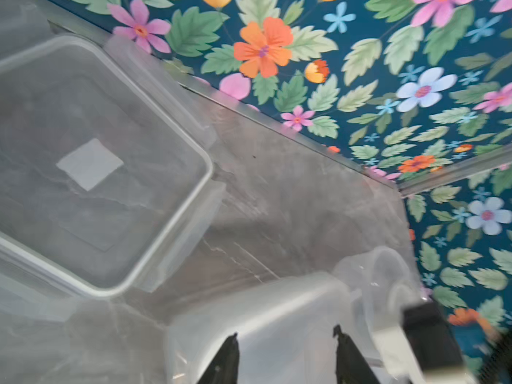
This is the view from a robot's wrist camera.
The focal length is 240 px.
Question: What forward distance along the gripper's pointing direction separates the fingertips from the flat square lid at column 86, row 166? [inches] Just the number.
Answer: 5.5

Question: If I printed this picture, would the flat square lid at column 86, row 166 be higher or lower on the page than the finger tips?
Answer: higher

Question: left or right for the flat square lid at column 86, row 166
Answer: left

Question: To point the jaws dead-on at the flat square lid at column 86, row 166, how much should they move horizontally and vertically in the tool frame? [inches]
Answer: 7.0 to the left; 0.9 up

